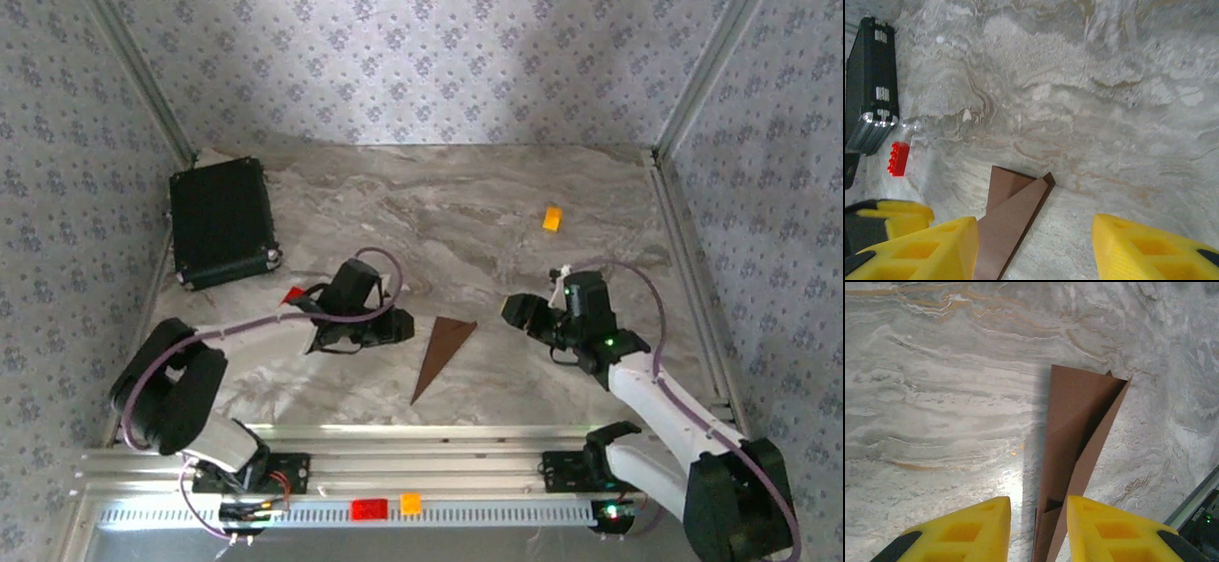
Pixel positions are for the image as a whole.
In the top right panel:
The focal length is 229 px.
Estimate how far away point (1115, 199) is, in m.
0.17
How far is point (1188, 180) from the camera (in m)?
0.14
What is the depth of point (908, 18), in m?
0.52
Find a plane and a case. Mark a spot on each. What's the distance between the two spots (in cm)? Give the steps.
Plane: pixel (1011, 213), depth ~ 22.7 cm
Case: pixel (869, 88), depth ~ 47.7 cm
Offset across the image ~ 37.3 cm
Depth offset = 47.7 - 22.7 = 25.0 cm
Total distance = sqrt(offset across the image**2 + depth offset**2) = sqrt(37.3**2 + 25.0**2) = 44.9 cm
